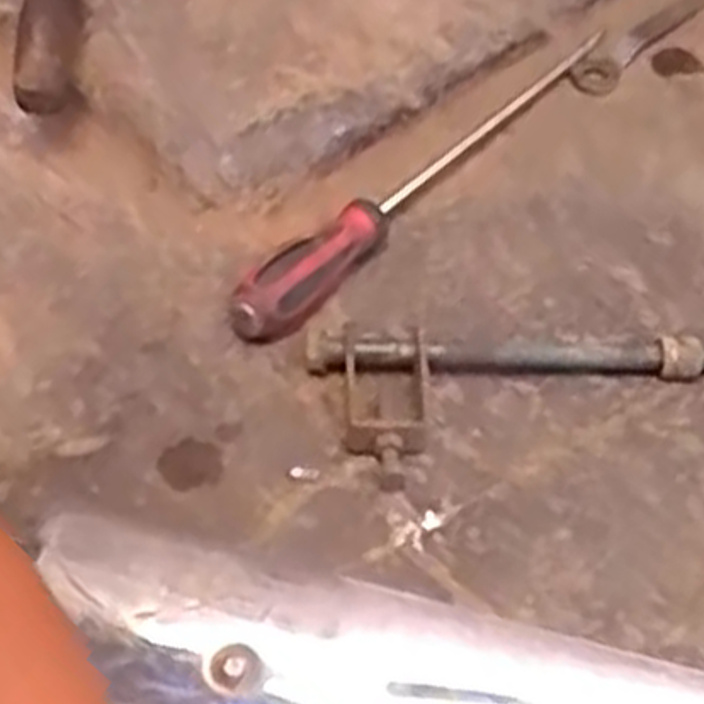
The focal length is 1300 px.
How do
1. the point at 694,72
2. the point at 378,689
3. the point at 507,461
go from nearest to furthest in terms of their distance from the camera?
the point at 378,689 → the point at 507,461 → the point at 694,72

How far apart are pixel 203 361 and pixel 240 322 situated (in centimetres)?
3.0

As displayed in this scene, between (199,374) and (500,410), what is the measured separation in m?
0.17

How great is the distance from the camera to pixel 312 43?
0.89 metres

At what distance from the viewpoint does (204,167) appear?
811 millimetres

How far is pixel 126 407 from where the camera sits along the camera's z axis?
69.8 cm

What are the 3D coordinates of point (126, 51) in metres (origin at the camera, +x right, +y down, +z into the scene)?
(-0.149, -0.199, 0.865)

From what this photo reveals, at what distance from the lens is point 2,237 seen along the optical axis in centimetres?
79.4

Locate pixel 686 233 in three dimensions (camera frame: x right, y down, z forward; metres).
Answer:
(0.215, -0.076, 0.831)

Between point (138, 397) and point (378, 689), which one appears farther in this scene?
point (138, 397)

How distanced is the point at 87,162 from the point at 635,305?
1.170 feet

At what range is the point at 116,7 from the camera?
35.25 inches

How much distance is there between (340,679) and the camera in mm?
487

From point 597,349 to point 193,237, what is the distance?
0.25 metres

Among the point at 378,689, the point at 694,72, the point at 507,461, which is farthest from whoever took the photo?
the point at 694,72

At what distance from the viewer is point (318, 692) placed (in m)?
0.49

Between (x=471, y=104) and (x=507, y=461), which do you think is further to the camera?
(x=471, y=104)

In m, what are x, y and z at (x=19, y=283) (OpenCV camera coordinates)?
(-0.194, -0.040, 0.767)

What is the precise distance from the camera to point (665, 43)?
1034mm

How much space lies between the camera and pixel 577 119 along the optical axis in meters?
0.93

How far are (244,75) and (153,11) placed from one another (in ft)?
0.32

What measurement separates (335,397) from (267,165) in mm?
180
